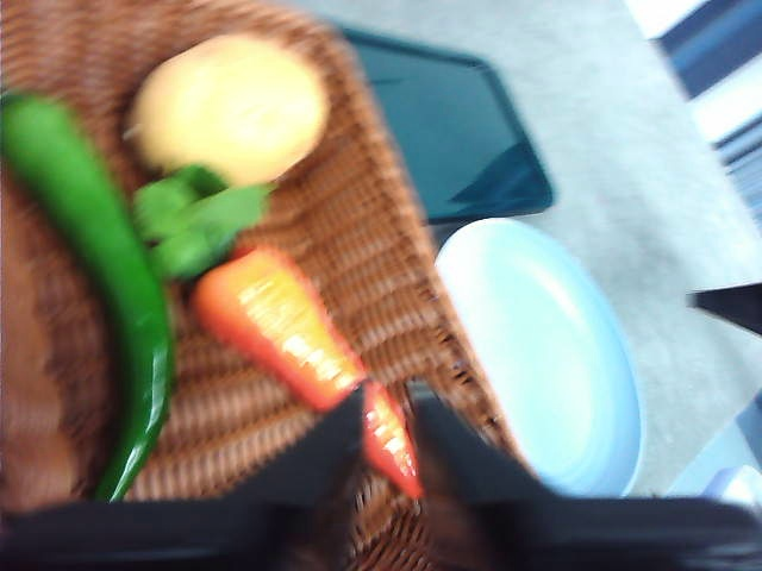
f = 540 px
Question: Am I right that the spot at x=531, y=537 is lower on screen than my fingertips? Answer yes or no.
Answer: Yes

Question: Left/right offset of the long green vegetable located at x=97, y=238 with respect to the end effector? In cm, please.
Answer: 11.1 cm left

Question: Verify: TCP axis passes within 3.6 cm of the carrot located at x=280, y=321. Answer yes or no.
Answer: No

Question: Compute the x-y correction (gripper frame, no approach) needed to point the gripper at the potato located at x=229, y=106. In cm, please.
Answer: 6.8 cm left and 6.2 cm up

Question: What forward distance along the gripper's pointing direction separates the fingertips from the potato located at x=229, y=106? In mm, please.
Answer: 133 mm

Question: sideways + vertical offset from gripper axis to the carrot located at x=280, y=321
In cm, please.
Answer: 4.7 cm left and 2.3 cm down

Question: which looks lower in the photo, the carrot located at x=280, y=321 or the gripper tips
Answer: The gripper tips

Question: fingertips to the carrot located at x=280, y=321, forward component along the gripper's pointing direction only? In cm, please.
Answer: 10.4 cm

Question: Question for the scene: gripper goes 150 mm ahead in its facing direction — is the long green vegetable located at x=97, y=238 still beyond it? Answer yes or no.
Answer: No

